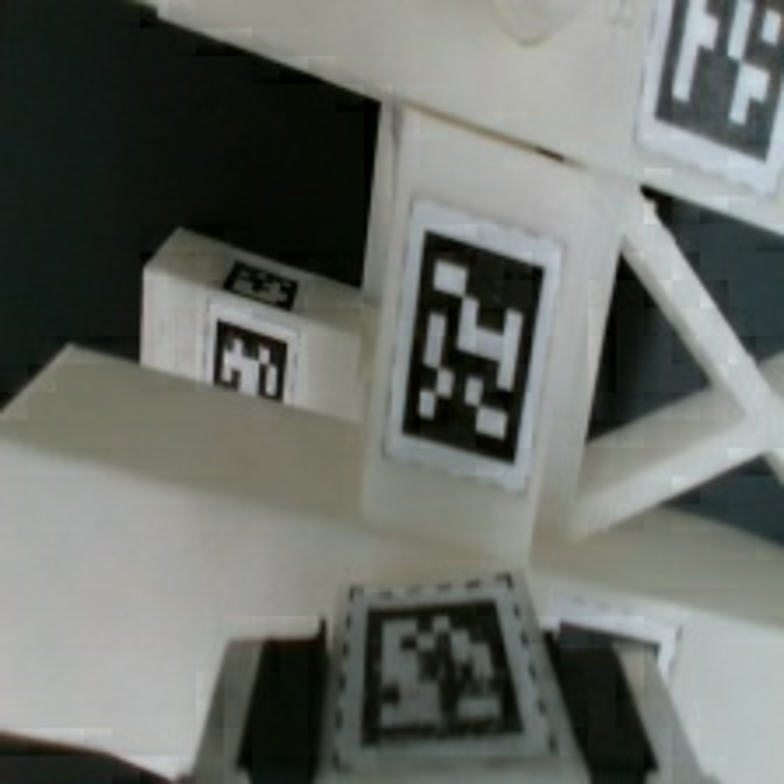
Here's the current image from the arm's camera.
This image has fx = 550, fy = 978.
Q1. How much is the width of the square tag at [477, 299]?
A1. Approx. 25 mm.

